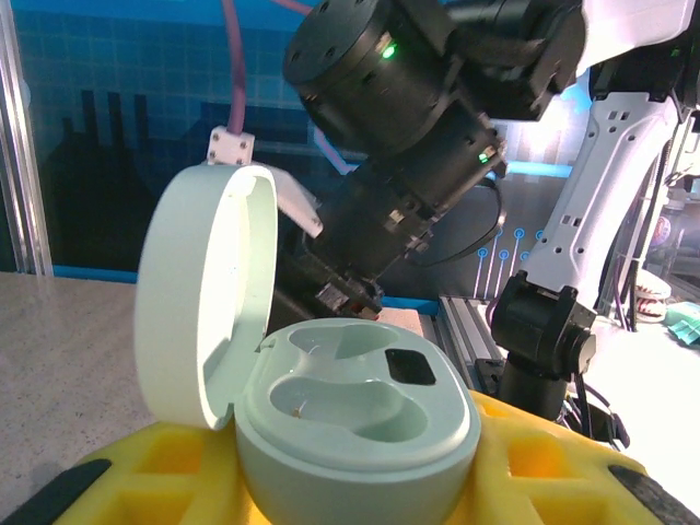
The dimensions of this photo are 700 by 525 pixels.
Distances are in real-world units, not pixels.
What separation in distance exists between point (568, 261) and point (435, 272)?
360 mm

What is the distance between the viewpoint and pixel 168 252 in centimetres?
5.4

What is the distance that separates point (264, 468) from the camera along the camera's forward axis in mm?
57

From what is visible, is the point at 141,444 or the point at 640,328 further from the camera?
the point at 640,328

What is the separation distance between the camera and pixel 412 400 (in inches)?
2.62

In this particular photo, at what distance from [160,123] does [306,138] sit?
0.241 metres

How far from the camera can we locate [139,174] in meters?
0.718

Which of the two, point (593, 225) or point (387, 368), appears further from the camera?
point (593, 225)

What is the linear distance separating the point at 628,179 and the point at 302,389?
413mm

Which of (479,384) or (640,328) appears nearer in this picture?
(479,384)

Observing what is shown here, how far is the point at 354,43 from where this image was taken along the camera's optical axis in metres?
0.166

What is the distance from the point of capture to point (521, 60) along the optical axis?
0.670 ft

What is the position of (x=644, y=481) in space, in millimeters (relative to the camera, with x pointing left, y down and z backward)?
(-40, 30, -58)

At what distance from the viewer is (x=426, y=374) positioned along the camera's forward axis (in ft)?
0.244

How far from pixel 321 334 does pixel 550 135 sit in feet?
2.260

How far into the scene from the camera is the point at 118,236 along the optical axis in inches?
29.77

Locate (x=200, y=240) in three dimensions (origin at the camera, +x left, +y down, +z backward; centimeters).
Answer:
(1.9, -0.3, -5.5)
